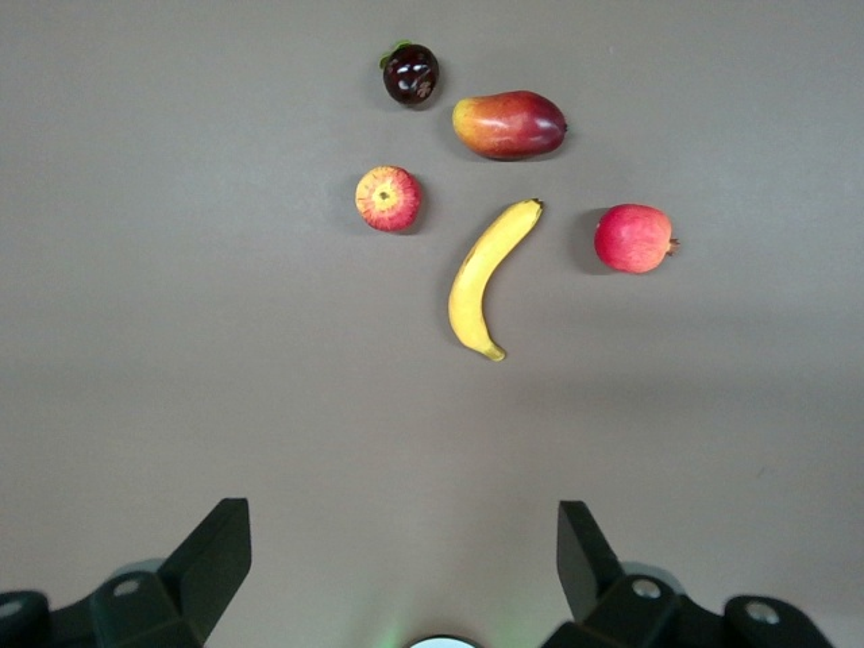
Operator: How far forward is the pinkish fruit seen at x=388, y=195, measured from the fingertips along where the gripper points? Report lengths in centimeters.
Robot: 41.3 cm.
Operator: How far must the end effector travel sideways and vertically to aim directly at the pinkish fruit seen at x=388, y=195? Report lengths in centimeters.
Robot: Left by 4.2 cm, then up by 17.1 cm.
